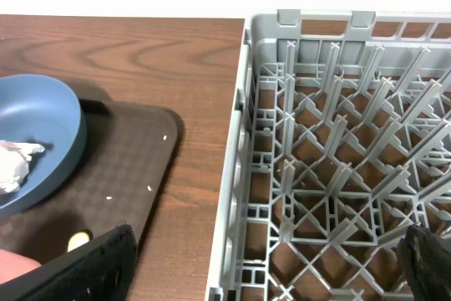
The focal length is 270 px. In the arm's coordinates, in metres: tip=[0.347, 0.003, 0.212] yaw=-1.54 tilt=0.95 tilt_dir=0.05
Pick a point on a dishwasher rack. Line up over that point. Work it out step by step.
Dishwasher rack: at (381, 142)
Going straight down, the gripper lands at: (272, 286)
Gap right in the picture: about 0.124 m
Gap up in the picture: about 0.141 m
Picture right, in the arm's axes = (cos(yaw), sin(yaw)) = (cos(-1.54), sin(-1.54)) = (0.031, -1.000)
Picture up, in the arm's axes = (-sin(yaw), cos(yaw)) = (1.000, 0.031)
Move = gap right * picture right + gap up * picture up = 0.124 * (0.031, -1.000) + 0.141 * (1.000, 0.031) = (0.145, -0.120) m
New position = tip + move = (0.347, 0.003) + (0.145, -0.120) = (0.492, -0.117) m
Length of the move = sqrt(0.145^2 + (-0.120)^2) = 0.188 m
Lined up already (within 0.02 m)? 0.188 >= 0.02, so no
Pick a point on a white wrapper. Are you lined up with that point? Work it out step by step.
White wrapper: at (15, 151)
Going straight down, the gripper lands at: (272, 286)
Gap right in the picture: about -0.313 m
Gap up in the picture: about 0.144 m
Picture right, in the arm's axes = (cos(yaw), sin(yaw)) = (cos(-1.54), sin(-1.54)) = (0.031, -1.000)
Picture up, in the arm's axes = (-sin(yaw), cos(yaw)) = (1.000, 0.031)
Move = gap right * picture right + gap up * picture up = -0.313 * (0.031, -1.000) + 0.144 * (1.000, 0.031) = (0.134, 0.317) m
New position = tip + move = (0.347, 0.003) + (0.134, 0.317) = (0.481, 0.320) m
Length of the move = sqrt(0.134^2 + 0.317^2) = 0.344 m
Lined up (within 0.02 m)? 0.344 >= 0.02, so no
